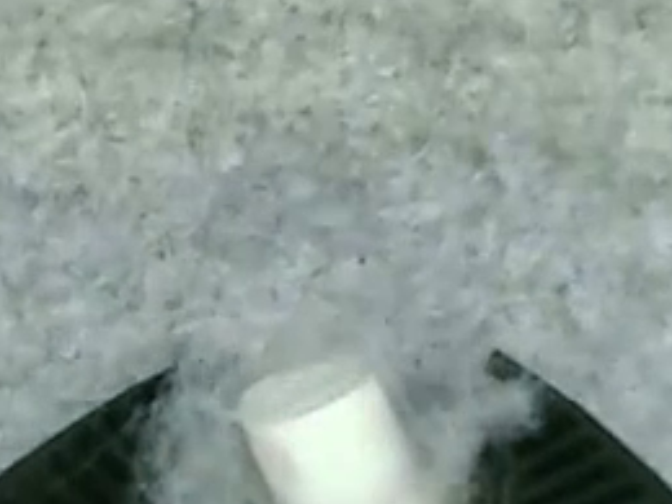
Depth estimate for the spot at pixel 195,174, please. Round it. 12cm or so.
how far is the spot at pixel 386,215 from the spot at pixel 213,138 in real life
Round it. I'd say 2cm.
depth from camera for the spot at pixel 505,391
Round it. The camera is 12cm from the spot at pixel 505,391.
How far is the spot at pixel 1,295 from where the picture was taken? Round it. Its depth is about 12cm.
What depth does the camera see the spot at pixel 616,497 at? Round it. It's 11cm away.
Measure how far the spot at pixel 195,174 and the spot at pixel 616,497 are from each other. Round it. Best guess: 5cm.
